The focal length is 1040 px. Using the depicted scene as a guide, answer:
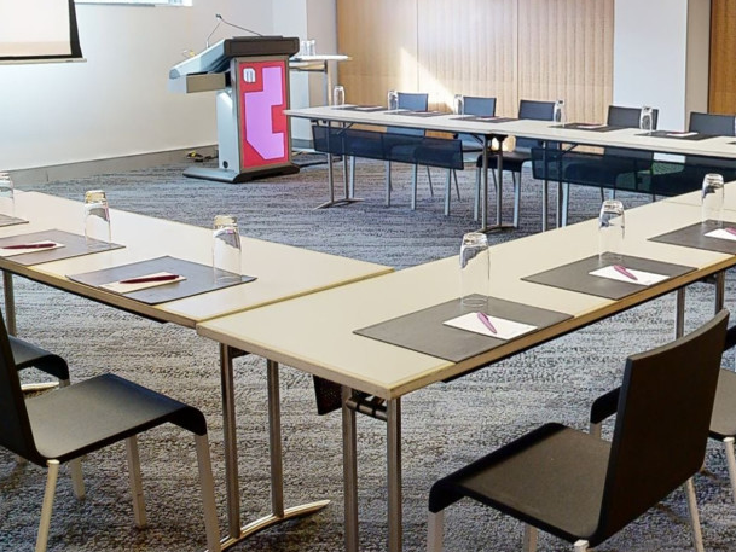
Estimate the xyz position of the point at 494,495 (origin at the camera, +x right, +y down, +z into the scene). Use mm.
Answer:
(288, 483, 2401)

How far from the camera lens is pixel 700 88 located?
8.75 meters

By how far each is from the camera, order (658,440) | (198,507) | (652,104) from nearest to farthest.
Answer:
(658,440) < (198,507) < (652,104)

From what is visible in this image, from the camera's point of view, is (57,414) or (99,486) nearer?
(57,414)

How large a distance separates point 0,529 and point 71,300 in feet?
8.38

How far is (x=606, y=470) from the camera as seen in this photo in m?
2.34

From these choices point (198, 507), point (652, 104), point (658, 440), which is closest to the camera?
point (658, 440)

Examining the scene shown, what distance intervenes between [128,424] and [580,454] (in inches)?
46.3

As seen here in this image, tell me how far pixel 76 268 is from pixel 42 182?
258 inches

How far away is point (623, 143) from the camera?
6.58 meters

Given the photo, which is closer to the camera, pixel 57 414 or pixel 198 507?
pixel 57 414

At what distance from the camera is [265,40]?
937 centimetres

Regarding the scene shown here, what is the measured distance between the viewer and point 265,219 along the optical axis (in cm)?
795

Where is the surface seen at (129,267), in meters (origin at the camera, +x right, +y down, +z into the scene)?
(-0.75, -0.04, 3.31)

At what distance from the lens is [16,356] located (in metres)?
3.29

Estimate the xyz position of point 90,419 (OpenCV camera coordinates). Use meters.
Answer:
(-0.74, 0.37, 2.86)

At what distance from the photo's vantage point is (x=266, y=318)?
2.79 m

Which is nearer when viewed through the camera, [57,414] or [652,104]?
[57,414]

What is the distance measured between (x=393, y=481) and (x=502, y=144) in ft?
18.6

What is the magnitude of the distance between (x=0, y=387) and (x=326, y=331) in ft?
2.57

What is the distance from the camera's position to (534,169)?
7.30m

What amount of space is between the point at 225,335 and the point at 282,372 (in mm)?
1995

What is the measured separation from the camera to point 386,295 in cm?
300
